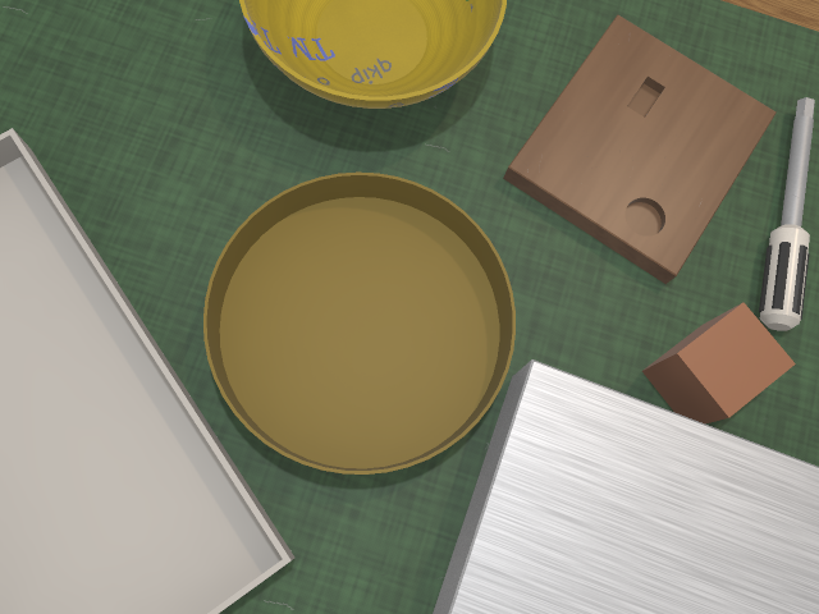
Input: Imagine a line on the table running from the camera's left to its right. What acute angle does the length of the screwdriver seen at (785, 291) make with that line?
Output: About 76°.
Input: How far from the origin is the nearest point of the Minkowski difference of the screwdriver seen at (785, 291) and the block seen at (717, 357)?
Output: About 1.9 cm.
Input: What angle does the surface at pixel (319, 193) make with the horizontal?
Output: About 84°.
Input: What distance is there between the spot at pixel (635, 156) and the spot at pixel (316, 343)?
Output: About 15.6 cm.
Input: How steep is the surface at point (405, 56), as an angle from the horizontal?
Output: About 0°.
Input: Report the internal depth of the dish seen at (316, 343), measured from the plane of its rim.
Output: About 1.8 cm.
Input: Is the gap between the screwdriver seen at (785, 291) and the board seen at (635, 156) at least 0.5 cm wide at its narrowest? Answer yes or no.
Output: Yes.
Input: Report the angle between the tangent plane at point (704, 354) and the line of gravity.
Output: About 90°.
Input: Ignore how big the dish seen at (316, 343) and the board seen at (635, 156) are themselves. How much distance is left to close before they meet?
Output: About 3.3 cm.
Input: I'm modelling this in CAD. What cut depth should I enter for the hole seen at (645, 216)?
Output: About 0.5 cm.
